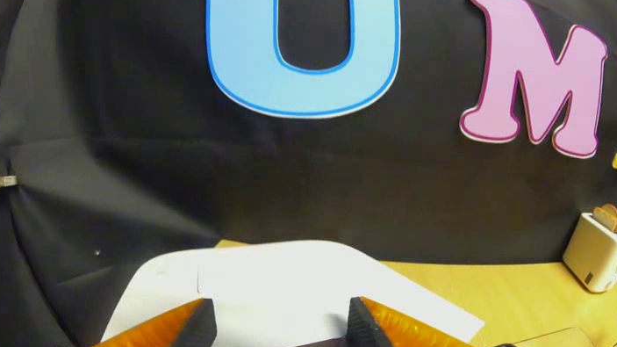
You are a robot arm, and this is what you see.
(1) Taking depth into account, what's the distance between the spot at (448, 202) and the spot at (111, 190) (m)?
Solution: 0.689 meters.
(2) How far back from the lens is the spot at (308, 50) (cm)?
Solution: 37.1 centimeters.
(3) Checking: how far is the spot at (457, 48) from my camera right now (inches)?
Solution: 13.4 inches.
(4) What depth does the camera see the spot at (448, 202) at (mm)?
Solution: 465 millimeters.
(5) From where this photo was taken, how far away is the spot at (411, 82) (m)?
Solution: 0.374 meters.
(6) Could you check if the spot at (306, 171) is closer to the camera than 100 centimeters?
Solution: Yes.
